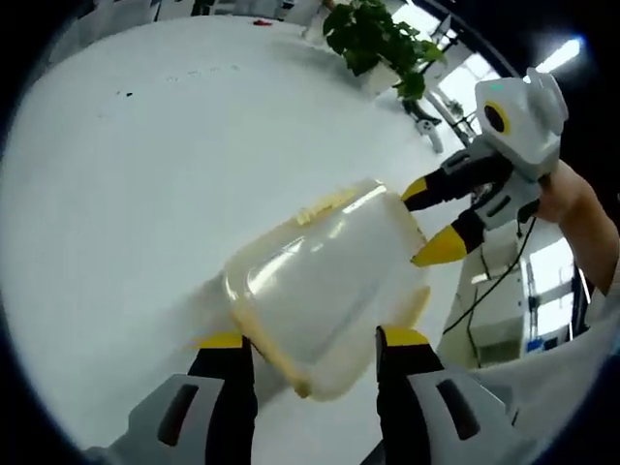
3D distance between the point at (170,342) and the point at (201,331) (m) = 0.03
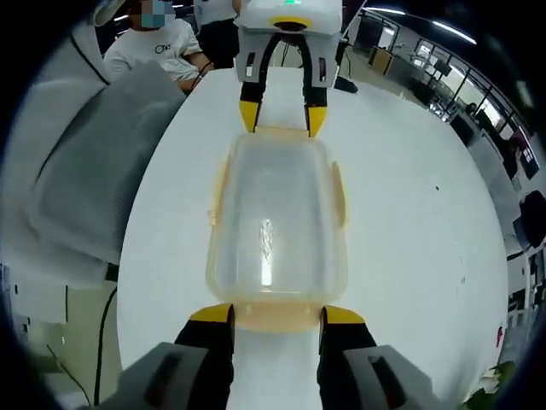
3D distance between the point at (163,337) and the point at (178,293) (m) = 0.07
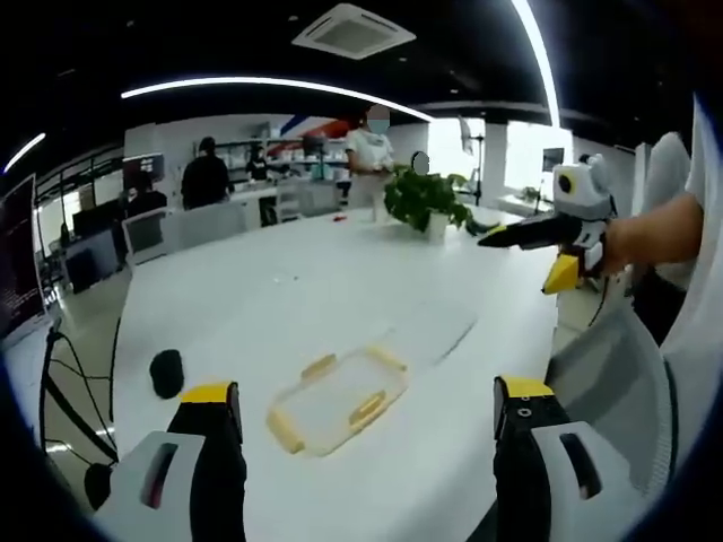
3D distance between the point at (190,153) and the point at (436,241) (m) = 4.96
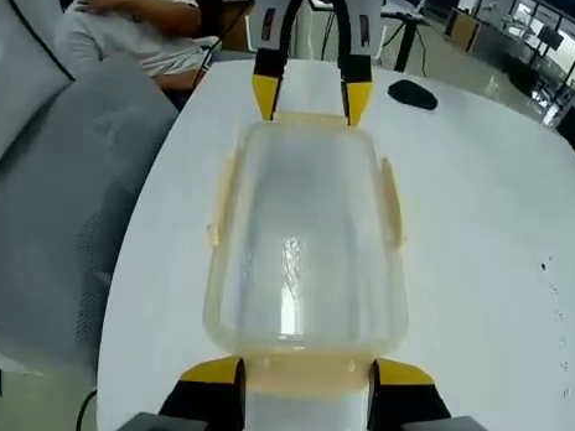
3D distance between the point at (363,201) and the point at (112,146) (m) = 0.33
